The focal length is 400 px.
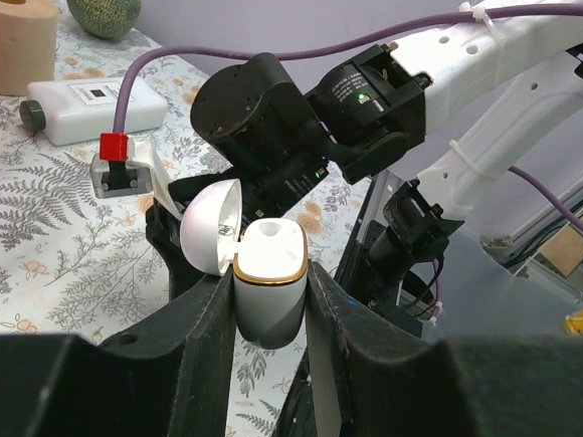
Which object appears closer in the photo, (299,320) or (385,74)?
(299,320)

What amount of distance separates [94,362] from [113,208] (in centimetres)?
44.8

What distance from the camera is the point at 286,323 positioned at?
116 mm

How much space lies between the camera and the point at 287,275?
0.364 feet

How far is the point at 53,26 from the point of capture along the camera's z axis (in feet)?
1.558

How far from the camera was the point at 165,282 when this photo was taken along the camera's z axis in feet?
1.335

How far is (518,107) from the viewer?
0.397m

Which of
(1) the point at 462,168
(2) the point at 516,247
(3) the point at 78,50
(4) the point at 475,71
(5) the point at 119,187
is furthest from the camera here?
(2) the point at 516,247

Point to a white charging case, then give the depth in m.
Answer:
(270,278), 0.110 m

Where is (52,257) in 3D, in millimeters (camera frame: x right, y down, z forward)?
(-231, 38, 368)

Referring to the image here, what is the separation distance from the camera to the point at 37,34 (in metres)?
0.456

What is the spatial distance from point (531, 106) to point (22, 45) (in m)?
0.564

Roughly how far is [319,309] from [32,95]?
0.502m

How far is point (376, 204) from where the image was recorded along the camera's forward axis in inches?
28.09

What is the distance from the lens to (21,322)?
1.040ft

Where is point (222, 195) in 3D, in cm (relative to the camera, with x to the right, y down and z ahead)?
(-2.2, -0.7, 12.6)

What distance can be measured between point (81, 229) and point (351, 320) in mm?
393

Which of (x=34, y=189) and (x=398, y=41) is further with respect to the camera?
(x=34, y=189)
